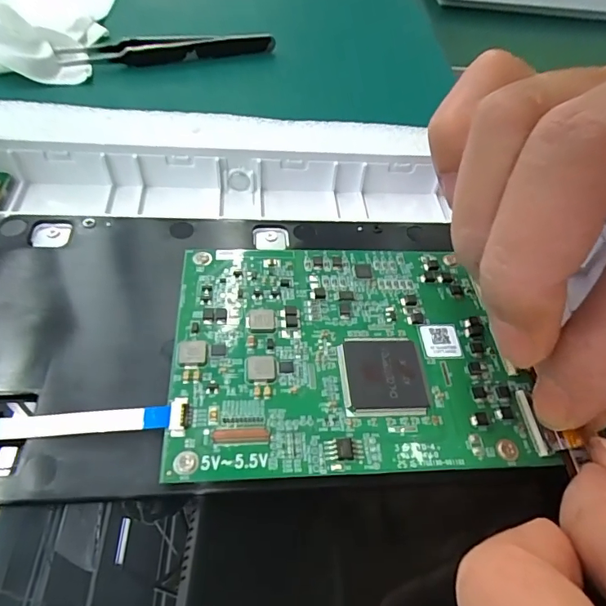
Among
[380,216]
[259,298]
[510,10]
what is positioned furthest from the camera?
[510,10]

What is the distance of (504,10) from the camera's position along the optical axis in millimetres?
442

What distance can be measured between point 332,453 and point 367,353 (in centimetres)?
2.9

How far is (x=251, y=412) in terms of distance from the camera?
11.2 cm

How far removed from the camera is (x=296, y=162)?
17.0cm

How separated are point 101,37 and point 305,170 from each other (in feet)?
0.604

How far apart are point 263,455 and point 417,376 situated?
44 mm

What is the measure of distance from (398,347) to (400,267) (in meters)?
0.031

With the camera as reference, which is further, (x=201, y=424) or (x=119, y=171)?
(x=119, y=171)

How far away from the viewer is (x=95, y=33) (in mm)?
261

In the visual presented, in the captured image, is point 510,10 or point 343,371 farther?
point 510,10

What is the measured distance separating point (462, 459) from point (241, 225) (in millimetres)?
98

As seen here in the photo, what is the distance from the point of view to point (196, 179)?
172 millimetres

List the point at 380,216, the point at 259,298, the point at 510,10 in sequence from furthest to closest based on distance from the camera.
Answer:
the point at 510,10
the point at 380,216
the point at 259,298

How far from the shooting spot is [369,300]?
136 mm

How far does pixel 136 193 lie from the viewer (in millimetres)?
173

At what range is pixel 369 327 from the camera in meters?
0.130

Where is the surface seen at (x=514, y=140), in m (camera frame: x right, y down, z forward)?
(0.044, -0.034, 0.096)

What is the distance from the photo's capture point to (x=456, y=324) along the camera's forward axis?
134mm

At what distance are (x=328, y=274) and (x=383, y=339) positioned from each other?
0.027m

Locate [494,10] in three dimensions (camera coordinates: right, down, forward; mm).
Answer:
(183, -280, 444)

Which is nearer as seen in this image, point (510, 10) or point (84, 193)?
point (84, 193)

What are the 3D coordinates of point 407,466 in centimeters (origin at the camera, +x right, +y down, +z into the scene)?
(2.4, 3.8, 10.8)
